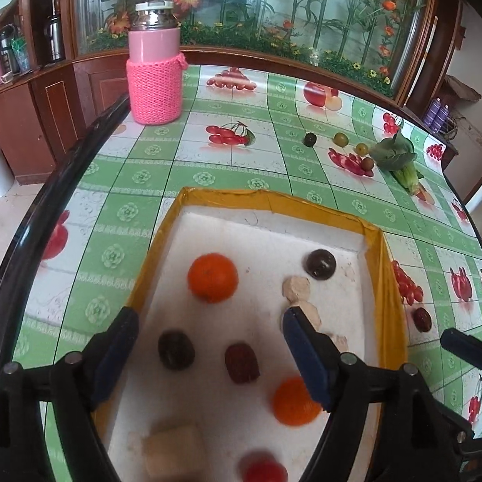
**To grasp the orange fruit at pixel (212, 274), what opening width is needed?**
approximately 0.03 m

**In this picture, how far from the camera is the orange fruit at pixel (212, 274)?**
approximately 0.16 m

